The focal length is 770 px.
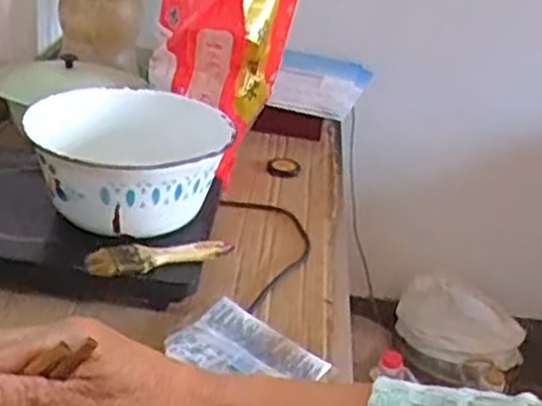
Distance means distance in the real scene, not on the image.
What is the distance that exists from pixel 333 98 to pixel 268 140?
0.208m

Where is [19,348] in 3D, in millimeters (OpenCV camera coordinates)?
(-127, 73, 387)

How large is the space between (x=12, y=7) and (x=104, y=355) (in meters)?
1.210

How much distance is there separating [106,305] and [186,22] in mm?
545

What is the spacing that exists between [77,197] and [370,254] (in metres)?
1.445

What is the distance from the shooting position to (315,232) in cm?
113.6

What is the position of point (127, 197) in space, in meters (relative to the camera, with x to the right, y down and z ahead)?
(-0.164, -0.006, 0.876)

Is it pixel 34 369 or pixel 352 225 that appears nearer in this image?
pixel 34 369

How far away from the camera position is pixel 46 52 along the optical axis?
64.59 inches

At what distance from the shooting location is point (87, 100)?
3.438 feet

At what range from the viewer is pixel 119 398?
37.9 cm

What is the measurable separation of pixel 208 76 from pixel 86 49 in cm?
37.9

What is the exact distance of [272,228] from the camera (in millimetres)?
1140

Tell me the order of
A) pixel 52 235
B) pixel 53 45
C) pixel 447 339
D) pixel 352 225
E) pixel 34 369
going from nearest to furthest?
pixel 34 369, pixel 52 235, pixel 53 45, pixel 447 339, pixel 352 225

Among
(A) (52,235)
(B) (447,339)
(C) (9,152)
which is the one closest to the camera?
(A) (52,235)

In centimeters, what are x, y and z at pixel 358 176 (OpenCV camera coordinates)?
(23.5, -7.1, 208.3)

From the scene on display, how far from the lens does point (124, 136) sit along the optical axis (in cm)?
107.1

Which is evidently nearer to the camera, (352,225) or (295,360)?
(295,360)

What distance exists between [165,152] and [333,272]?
0.940 ft

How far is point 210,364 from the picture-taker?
799 mm

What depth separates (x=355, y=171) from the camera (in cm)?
208.2

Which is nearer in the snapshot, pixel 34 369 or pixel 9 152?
pixel 34 369

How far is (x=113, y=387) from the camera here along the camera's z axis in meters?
0.379
